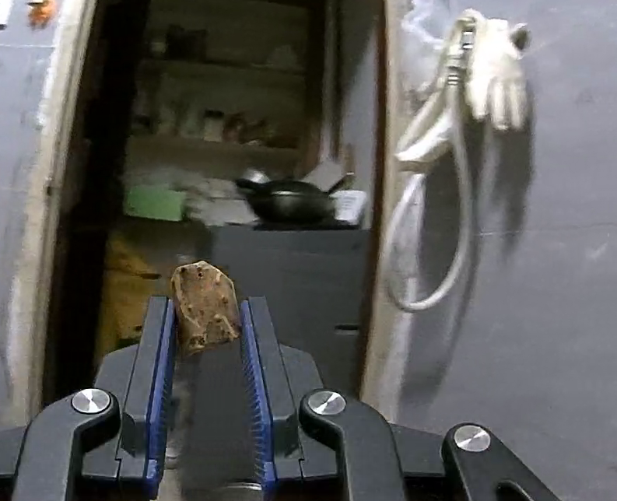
larger camera distance the surface at column 278, row 481 or the surface at column 287, row 215	surface at column 287, row 215
camera proximity the surface at column 335, row 243 vs the surface at column 401, row 401	surface at column 401, row 401
est. distance the surface at column 287, row 215 to the surface at column 401, row 401 (feet)	2.4
depth order the surface at column 197, row 481 vs the surface at column 426, row 36 - farther	surface at column 197, row 481
depth reading for the surface at column 310, row 78 (feet)	7.0
the surface at column 426, row 36 distance from the surface at column 310, row 78 (feet)	4.5
d(the surface at column 197, row 481, the surface at column 335, row 243) (feet)	2.5
